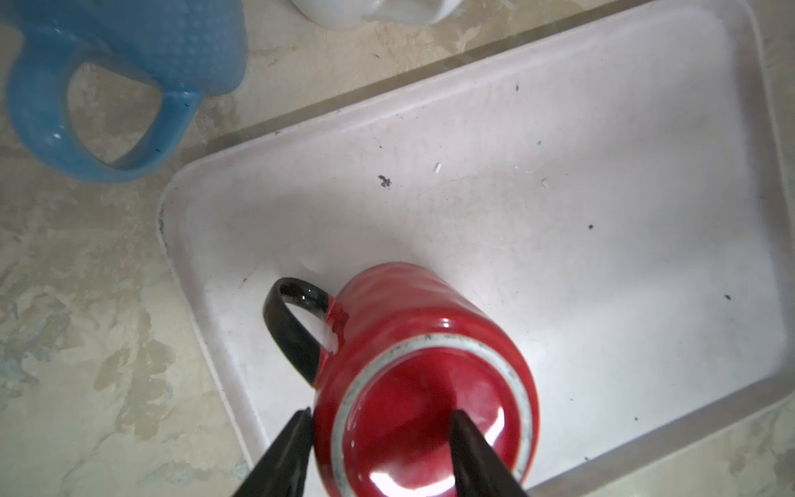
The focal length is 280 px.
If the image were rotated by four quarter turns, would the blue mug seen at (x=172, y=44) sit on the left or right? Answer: Left.
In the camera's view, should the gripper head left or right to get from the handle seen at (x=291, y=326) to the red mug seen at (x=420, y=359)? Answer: Right.
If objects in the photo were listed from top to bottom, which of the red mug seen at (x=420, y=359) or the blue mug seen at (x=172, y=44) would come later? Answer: The red mug.
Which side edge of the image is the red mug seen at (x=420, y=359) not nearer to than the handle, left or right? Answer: Left.
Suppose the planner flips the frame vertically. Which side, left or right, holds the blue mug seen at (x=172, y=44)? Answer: Left.
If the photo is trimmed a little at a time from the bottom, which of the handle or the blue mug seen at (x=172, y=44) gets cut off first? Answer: The handle.
